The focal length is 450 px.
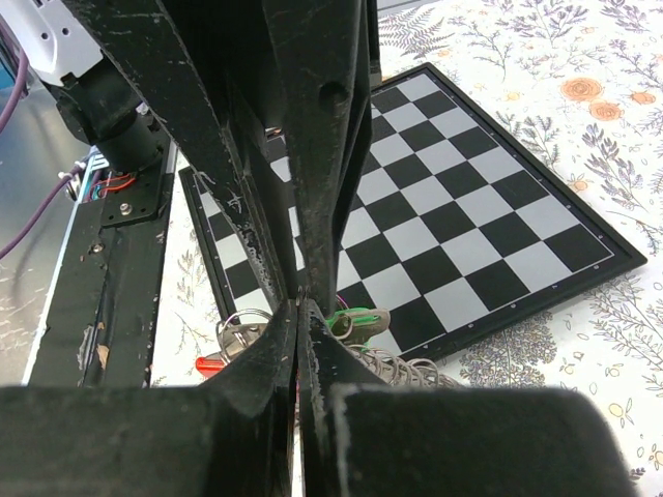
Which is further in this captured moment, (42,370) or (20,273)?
(20,273)

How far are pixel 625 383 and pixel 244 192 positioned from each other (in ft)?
1.03

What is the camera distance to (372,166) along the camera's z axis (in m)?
0.45

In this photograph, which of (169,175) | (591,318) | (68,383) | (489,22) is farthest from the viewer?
(489,22)

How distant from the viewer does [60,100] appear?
42.5 cm

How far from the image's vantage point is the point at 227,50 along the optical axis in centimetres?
12.7

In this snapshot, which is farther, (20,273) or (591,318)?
(20,273)

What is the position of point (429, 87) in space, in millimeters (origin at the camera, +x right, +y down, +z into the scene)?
(107, -178, 504)

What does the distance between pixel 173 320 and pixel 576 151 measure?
0.41 m

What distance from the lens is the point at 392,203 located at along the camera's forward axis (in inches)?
16.47

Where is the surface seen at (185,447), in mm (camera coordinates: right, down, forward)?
(-10, 14, 30)

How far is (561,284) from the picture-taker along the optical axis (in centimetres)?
34.8

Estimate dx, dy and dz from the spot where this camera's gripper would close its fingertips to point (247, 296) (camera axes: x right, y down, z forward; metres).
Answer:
(-0.063, 0.022, 0.239)

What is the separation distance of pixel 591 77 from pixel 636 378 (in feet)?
1.09

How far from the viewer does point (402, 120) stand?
48.1cm

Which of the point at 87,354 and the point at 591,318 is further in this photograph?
the point at 87,354

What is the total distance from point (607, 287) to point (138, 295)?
41.3cm

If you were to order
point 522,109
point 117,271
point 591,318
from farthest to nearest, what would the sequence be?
point 522,109, point 117,271, point 591,318

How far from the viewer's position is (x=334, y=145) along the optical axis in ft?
0.40

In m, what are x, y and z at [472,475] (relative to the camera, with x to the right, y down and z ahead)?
(0.009, 0.015, 0.030)

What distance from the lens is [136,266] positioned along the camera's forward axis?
453mm

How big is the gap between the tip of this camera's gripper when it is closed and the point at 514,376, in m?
0.25

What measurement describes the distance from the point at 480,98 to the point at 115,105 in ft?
1.29

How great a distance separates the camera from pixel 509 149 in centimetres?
43.3

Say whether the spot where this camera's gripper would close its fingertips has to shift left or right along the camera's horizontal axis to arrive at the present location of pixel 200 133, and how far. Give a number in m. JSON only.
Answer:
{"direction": "left", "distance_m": 0.024}

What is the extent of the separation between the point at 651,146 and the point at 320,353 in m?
0.46

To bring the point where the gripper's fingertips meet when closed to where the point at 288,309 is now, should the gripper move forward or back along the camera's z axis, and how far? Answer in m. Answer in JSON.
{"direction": "back", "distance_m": 0.018}
